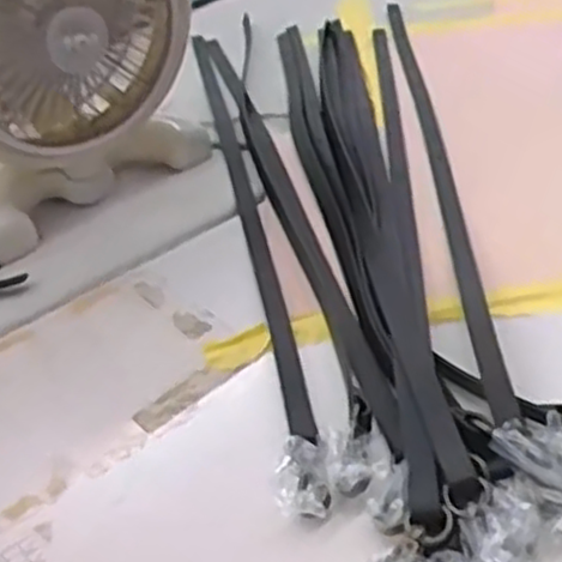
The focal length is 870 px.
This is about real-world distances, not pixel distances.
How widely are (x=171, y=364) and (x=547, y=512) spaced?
240 millimetres

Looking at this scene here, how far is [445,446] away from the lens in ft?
1.48

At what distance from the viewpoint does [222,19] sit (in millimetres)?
1039

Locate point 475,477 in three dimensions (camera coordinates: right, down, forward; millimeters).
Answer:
(95, 97, 432)

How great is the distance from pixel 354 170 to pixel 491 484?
0.35m

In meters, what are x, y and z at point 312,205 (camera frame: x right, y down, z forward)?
(0.025, -0.060, 0.698)

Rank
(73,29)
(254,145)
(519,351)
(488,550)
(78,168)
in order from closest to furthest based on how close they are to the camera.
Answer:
(488,550) → (519,351) → (73,29) → (78,168) → (254,145)

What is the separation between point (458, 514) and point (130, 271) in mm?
297

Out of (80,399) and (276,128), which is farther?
(276,128)

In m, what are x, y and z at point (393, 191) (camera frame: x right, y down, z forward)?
(0.089, -0.071, 0.691)

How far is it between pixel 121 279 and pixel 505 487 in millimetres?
303

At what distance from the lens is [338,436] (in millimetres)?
473

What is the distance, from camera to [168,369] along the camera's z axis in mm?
543

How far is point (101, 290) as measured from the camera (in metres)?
0.60

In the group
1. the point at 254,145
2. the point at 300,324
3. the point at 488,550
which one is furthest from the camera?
the point at 254,145

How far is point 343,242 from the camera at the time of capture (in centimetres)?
64.5

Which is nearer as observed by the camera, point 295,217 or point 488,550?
point 488,550

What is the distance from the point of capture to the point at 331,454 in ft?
1.52

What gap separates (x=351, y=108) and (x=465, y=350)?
37.3 centimetres

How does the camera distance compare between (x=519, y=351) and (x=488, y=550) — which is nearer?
(x=488, y=550)

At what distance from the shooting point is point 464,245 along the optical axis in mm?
619

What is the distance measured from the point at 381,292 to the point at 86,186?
285mm

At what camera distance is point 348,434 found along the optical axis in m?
0.47
